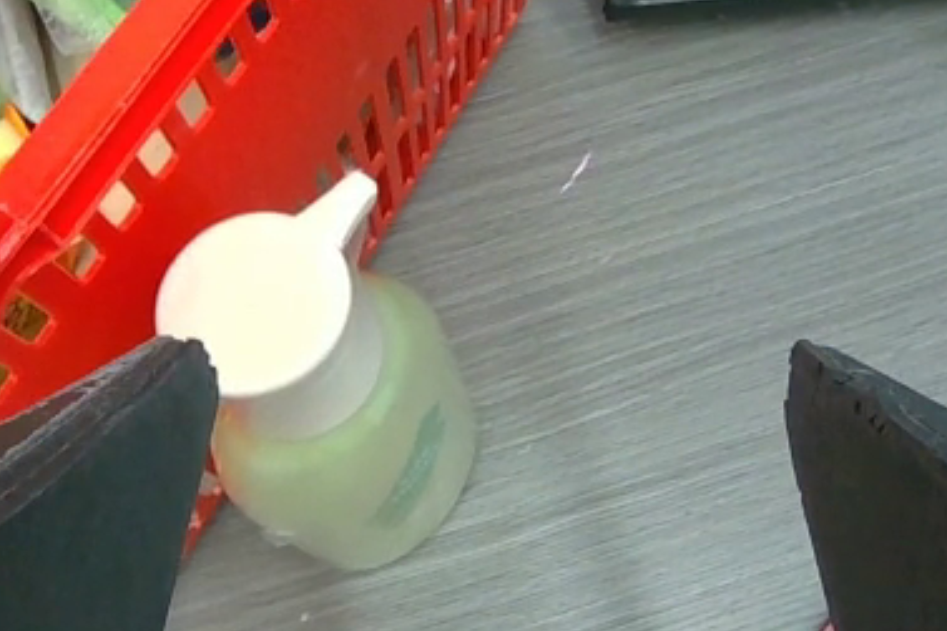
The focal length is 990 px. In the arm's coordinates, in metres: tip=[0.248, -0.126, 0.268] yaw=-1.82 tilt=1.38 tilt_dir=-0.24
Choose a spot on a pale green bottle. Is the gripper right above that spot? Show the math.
Pale green bottle: at (347, 433)
Where the gripper would land: (549, 616)
Offset right in the picture ≈ -0.050 m
Offset up in the picture ≈ 0.030 m
Picture right, in the arm's axes = (cos(yaw), sin(yaw)) = (cos(-1.82), sin(-1.82)) = (-0.247, -0.969)
Picture up, in the arm's axes = (-sin(yaw), cos(yaw)) = (0.969, -0.247)
Move = offset right × picture right + offset up × picture up = -0.050 × (-0.247, -0.969) + 0.030 × (0.969, -0.247) = (0.041, 0.041) m
Target = tip + move = (0.248, -0.126) + (0.041, 0.041) = (0.289, -0.085) m
Length of the move = √(0.041² + 0.041²) = 0.058 m
Lined up (within 0.02 m)? 0.058 ≥ 0.02, so no
